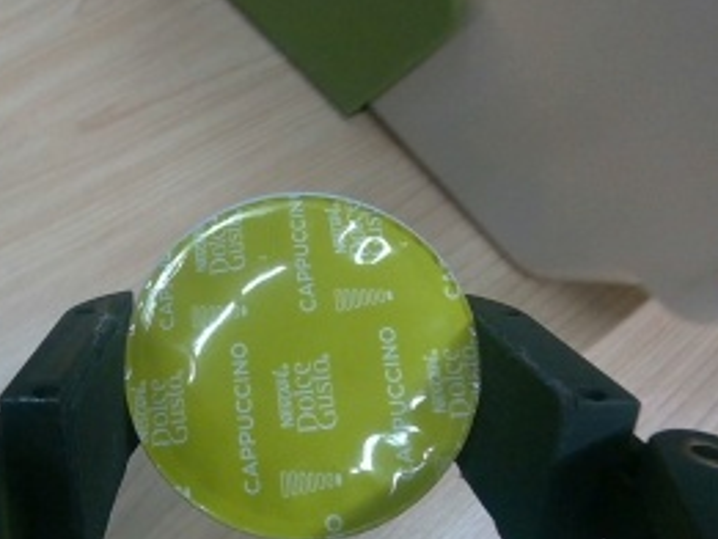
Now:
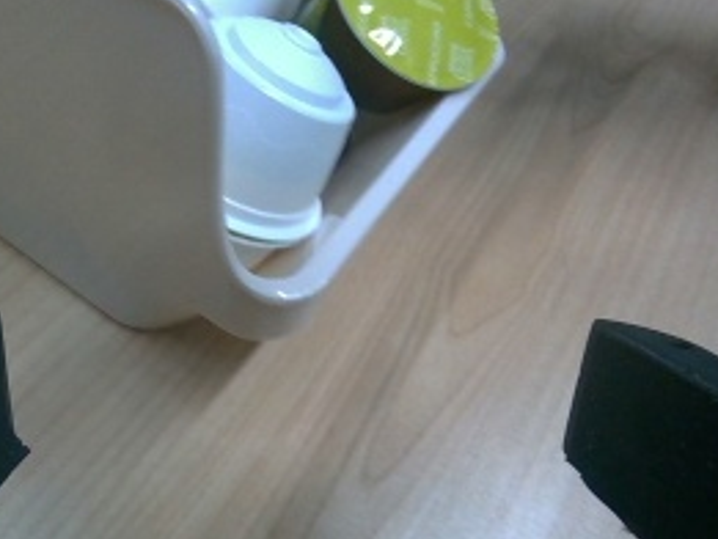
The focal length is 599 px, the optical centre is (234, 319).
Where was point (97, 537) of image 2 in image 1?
hidden
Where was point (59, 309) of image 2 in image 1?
[463, 239]
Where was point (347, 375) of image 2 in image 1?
[707, 362]
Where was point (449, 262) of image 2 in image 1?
out of view
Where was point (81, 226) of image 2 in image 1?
[553, 187]
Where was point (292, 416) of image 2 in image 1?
[652, 383]
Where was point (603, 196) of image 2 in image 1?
out of view
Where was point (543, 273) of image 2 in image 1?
out of view
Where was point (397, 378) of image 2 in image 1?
out of view
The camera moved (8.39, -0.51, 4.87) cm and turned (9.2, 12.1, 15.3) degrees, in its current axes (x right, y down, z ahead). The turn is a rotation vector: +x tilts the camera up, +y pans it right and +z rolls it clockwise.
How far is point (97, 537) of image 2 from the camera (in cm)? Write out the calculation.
Same point in image 1: hidden, so can't triangulate
Estimated depth ≈ 14.8 cm
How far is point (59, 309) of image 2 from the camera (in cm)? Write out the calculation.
Same point in image 1: (463, 239)
Lens distortion: small
Corrected for the turn = (463, 239) rotated by (-9.2, -12.1, -15.3) degrees = (311, 299)
Disparity in x = 311 - 59 = 252 px
Pixels from centre = 311 - 234 = 77 px
Depth = (focal length · move right - pixels from centre · move ahead) / disparity = (599 · 8.39 - 77 · 4.87) / 252 = (5025.61 - 374.99) / 252 = 4650.62 / 252 = 18.5 cm
